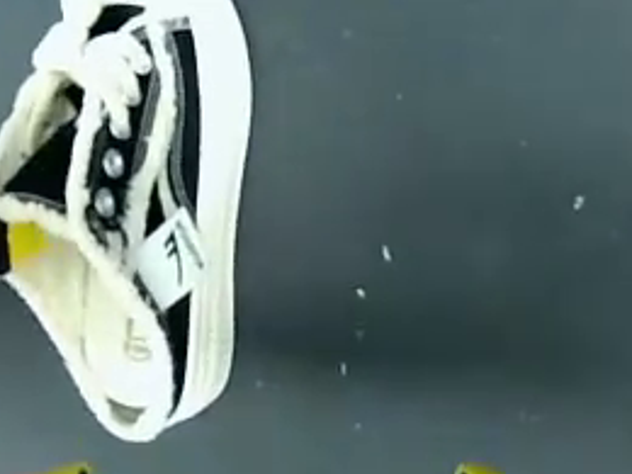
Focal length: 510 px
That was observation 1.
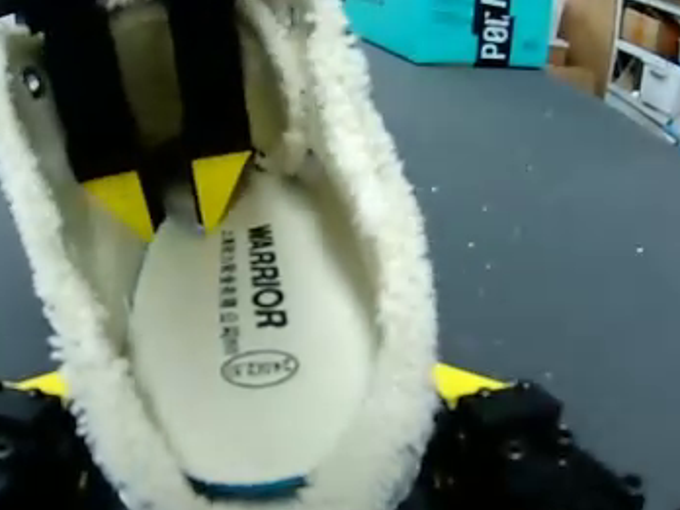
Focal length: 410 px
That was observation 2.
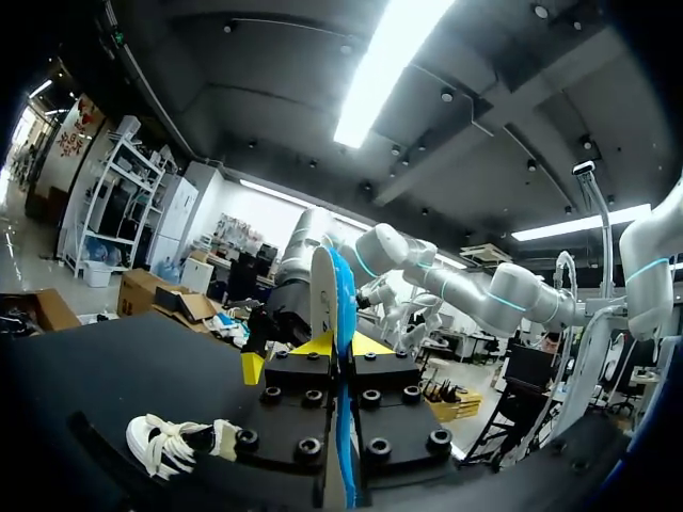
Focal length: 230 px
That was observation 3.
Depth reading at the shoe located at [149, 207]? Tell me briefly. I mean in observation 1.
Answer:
I'd say 218 millimetres.
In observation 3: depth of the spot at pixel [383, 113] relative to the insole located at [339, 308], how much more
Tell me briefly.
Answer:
The gap is 2536 millimetres.
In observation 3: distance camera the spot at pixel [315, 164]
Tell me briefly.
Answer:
It's 4604 millimetres away.
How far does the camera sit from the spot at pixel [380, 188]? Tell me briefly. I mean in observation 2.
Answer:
85 millimetres or so.
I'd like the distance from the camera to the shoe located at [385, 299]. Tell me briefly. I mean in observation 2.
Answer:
Estimated at 76 millimetres.
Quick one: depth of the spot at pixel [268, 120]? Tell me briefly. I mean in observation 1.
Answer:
It's roughly 261 millimetres from the lens.
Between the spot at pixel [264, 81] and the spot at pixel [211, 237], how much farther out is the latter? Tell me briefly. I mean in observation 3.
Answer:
Around 1996 millimetres, I think.
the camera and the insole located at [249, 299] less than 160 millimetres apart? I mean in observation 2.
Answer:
yes
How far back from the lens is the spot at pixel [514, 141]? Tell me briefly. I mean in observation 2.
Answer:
Looks like 263 millimetres.
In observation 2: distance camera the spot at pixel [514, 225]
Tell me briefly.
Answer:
It's 184 millimetres away.
